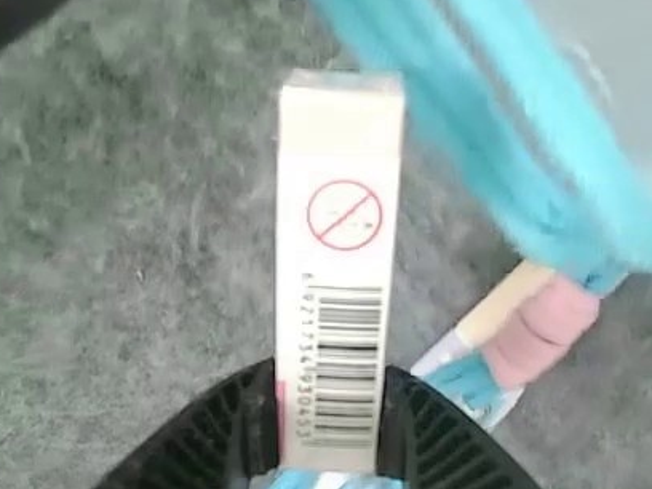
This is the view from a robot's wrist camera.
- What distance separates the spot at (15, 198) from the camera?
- about 8.2 inches
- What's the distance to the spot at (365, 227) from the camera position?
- about 4.6 inches
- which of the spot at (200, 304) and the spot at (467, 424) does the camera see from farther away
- the spot at (200, 304)
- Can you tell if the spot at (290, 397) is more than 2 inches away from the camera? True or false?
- true
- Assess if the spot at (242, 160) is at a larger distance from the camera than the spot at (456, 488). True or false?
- true
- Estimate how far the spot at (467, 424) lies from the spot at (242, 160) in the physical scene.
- about 4.4 inches
